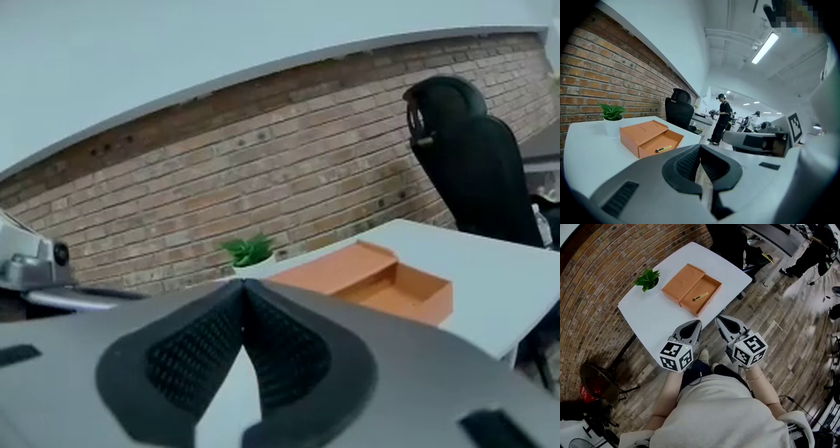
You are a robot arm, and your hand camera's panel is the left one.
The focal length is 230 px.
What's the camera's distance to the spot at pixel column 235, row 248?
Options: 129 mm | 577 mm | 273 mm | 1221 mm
577 mm

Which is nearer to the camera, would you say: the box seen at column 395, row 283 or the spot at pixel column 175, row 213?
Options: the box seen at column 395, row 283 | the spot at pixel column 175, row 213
the box seen at column 395, row 283

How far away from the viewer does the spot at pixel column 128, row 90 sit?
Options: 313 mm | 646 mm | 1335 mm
646 mm

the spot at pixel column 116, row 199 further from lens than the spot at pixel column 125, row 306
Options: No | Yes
Yes

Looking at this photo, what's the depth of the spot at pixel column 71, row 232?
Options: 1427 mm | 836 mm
836 mm

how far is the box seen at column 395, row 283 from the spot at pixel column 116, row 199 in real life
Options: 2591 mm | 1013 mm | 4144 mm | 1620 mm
1013 mm

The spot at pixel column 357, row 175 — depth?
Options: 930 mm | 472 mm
930 mm

